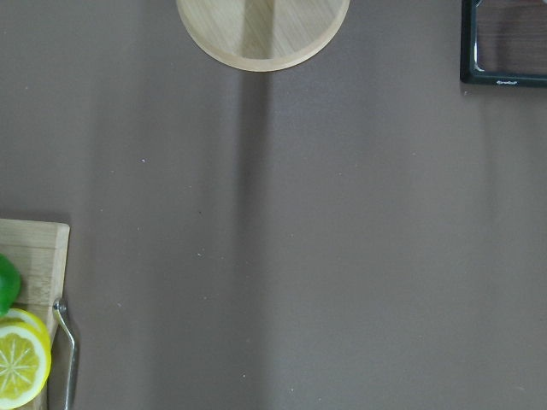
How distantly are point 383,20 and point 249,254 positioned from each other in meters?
0.229

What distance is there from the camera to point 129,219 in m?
0.331

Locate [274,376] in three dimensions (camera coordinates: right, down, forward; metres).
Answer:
(0.000, 0.138, 0.315)

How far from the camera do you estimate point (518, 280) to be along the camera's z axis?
0.315 meters

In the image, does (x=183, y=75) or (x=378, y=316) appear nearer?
(x=378, y=316)

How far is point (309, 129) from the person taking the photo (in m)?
0.332

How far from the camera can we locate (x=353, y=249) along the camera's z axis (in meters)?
0.322

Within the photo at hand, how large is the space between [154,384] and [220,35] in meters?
0.291

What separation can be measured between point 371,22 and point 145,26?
0.643 ft

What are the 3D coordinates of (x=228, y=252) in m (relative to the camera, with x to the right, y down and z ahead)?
(-0.038, 0.040, 0.325)

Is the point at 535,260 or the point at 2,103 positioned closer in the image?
the point at 535,260

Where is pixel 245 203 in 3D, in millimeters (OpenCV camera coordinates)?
(-24, 0, 328)

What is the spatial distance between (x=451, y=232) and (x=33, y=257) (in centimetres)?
33.5

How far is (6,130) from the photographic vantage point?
0.341 metres

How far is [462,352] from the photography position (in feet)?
1.022

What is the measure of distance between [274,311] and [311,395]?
72mm

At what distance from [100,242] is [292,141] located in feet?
0.595

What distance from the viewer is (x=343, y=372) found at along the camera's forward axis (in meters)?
0.313

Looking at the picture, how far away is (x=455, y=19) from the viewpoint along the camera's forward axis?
33.6 cm

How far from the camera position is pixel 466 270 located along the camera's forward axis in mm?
317
